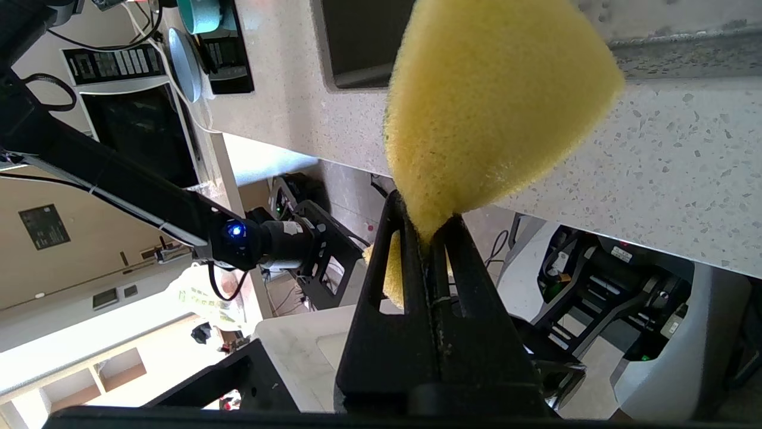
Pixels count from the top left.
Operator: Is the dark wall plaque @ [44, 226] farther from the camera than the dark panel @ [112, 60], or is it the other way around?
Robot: the dark wall plaque
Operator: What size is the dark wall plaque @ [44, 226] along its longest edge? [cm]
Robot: 29.9 cm
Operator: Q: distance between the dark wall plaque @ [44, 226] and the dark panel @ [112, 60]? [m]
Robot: 2.338 m
